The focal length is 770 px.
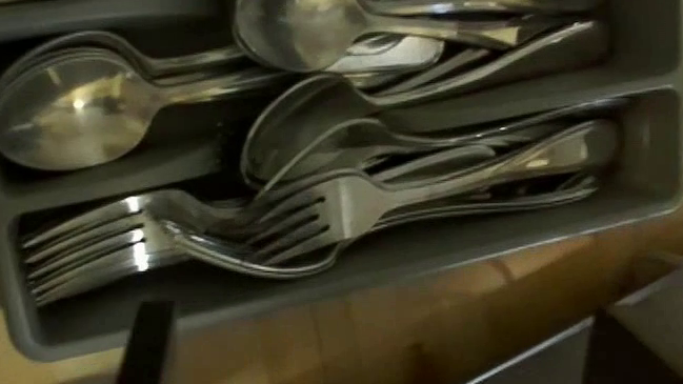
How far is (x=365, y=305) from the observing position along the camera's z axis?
14.65 inches

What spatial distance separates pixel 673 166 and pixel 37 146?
281 millimetres

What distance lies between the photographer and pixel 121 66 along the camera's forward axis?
0.925 ft

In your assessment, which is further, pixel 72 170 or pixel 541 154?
pixel 541 154

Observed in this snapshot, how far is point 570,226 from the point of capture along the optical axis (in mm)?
363

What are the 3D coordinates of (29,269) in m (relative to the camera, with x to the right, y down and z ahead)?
(-0.115, 0.029, 0.272)

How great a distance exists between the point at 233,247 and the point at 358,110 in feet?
0.257

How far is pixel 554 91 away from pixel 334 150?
0.347 feet

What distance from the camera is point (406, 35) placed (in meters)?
0.337

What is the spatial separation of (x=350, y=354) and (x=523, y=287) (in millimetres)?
98

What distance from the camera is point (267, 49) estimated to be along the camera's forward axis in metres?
0.290

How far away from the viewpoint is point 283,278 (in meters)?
0.314

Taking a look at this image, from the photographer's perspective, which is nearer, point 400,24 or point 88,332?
point 88,332

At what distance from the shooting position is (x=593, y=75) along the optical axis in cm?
37.5

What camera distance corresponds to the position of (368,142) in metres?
0.333

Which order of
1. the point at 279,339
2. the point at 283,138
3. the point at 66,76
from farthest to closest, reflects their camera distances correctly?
1. the point at 279,339
2. the point at 283,138
3. the point at 66,76

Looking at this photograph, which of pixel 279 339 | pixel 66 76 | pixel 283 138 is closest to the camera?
pixel 66 76

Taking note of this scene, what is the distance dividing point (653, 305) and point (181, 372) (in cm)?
21.0

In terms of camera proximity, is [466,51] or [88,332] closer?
[88,332]

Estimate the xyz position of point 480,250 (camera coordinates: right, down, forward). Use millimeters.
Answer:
(59, 26, 345)

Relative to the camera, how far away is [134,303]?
295 millimetres

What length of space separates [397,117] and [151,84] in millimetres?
106

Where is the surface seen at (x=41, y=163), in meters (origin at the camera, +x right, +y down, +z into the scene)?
(-0.109, -0.011, 0.269)
